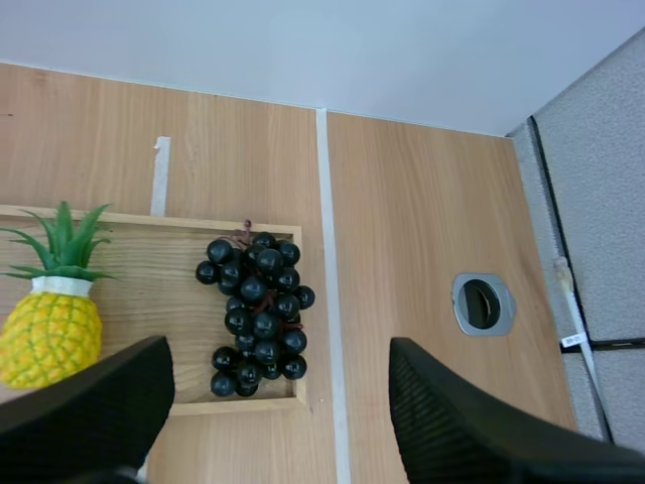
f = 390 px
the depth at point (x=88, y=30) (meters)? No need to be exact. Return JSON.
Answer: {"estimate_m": 0.33}
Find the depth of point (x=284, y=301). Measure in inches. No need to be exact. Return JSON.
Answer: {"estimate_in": 12}
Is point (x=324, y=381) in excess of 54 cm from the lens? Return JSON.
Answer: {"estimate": false}
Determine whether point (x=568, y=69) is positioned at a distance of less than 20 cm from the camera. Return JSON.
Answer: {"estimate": false}
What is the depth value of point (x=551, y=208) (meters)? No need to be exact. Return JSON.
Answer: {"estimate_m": 0.46}
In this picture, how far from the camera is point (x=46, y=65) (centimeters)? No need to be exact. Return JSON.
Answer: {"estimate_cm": 37}
